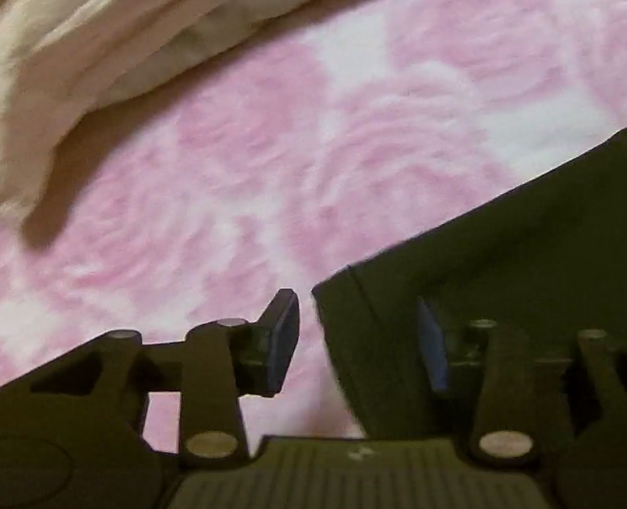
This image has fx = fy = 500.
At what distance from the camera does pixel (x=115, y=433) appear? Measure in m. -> 0.065
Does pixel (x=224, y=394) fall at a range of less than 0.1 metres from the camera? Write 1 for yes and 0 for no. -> 1
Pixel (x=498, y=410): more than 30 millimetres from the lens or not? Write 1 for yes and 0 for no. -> 1
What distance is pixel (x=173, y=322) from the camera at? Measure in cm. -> 21.3
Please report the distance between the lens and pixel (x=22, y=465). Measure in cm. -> 5.5
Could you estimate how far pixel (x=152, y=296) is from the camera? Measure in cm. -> 21.9
